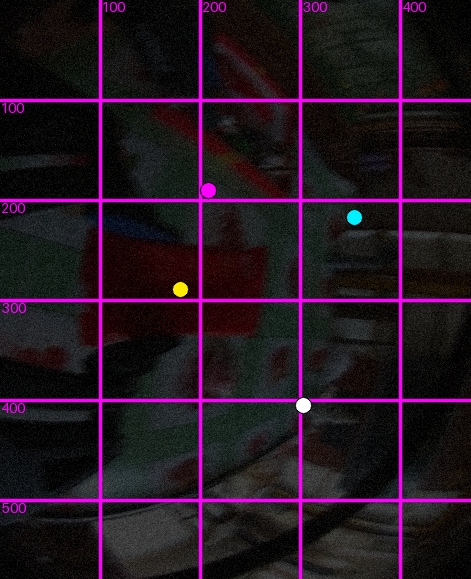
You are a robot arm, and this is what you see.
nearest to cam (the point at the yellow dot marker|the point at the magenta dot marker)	the point at the yellow dot marker
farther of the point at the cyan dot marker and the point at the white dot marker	the point at the cyan dot marker
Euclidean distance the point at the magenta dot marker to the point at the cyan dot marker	1.66 metres
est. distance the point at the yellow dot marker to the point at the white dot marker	0.52 metres
